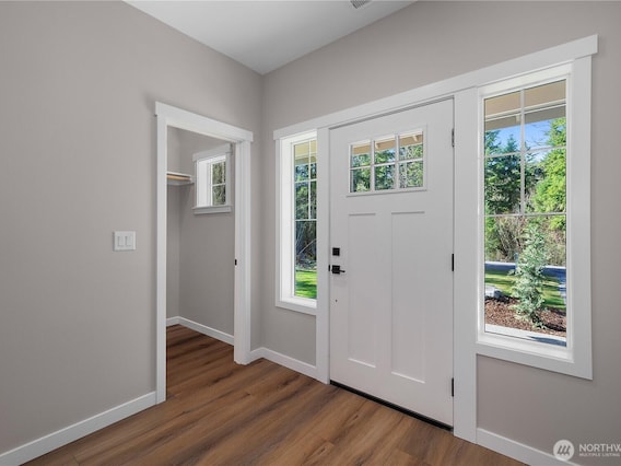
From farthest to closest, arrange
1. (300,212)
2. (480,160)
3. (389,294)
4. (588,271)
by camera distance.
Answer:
(300,212)
(389,294)
(480,160)
(588,271)

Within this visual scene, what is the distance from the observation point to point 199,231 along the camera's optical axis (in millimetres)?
3743

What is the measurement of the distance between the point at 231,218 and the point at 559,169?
281 cm

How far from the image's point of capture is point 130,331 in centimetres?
210

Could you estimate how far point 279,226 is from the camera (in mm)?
2916

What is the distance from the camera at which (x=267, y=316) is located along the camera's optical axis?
303 cm

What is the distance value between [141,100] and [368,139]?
5.44ft

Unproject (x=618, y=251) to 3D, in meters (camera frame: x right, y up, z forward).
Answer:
(1.46, -0.09, 1.50)

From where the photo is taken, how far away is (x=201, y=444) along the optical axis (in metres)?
1.80

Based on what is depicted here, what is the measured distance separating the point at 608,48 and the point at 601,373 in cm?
157

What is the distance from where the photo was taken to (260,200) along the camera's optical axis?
10.0ft

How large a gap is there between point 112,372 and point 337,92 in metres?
2.61

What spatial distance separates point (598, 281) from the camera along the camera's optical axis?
5.05ft

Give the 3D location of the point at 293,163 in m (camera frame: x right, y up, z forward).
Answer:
(-0.17, 0.67, 2.99)

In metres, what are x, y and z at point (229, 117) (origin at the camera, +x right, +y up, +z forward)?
(-0.74, 1.04, 2.76)

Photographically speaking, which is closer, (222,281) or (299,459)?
(299,459)

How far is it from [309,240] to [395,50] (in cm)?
163

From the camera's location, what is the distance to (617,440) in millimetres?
1504

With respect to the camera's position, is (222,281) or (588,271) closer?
(588,271)

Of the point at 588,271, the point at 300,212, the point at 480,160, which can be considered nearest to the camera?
the point at 588,271

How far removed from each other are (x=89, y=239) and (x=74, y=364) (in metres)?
0.77

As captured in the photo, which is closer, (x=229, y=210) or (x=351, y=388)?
(x=351, y=388)

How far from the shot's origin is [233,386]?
2.48 meters
